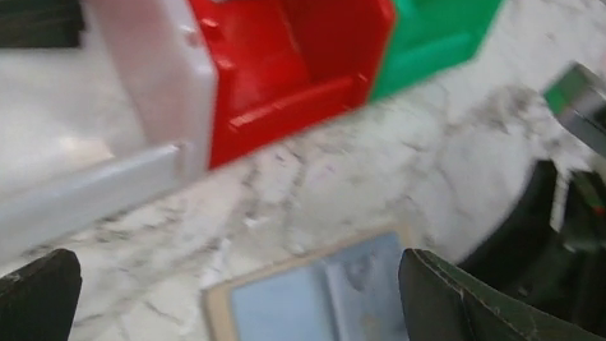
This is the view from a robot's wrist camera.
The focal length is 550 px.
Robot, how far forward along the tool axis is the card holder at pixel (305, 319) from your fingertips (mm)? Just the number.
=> 74
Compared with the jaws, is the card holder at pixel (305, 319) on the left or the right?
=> right
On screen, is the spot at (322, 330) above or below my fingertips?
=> below
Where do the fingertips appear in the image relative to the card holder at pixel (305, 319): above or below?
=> above
